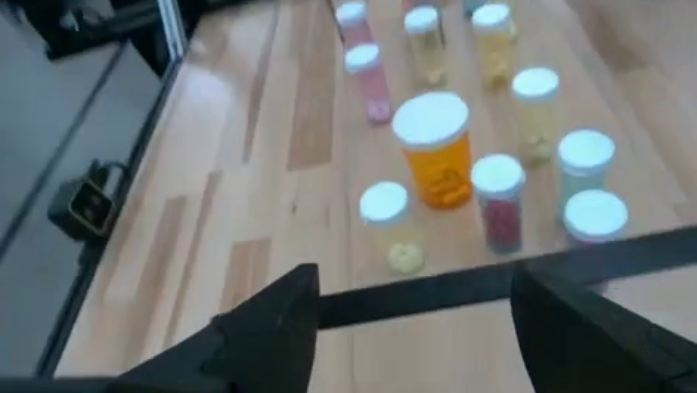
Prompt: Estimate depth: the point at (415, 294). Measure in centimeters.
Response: 13.2 cm

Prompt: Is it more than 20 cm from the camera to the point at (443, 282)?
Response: no

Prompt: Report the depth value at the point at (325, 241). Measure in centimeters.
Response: 39.4 cm

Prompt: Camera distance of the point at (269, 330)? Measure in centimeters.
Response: 7.3 cm

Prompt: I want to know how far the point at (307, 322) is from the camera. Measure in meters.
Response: 0.094 m

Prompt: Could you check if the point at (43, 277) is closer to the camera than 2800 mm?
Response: yes

